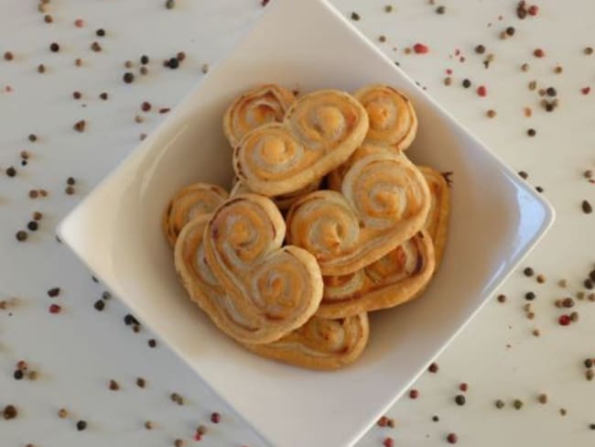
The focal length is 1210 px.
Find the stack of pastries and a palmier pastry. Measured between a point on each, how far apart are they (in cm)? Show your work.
Stack of pastries: at (311, 222), depth: about 58.7 cm
Palmier pastry: at (248, 271), depth: about 58.8 cm
Difference in the image plane: about 3.9 cm
Depth difference = 58.8 - 58.7 = 0.1 cm
Distance = sqrt(difference in the image plane^2 + depth difference^2) = sqrt(3.9^2 + 0.1^2) = 3.9 cm
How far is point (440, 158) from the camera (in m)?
0.626
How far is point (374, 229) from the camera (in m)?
0.585
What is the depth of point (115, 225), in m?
0.613
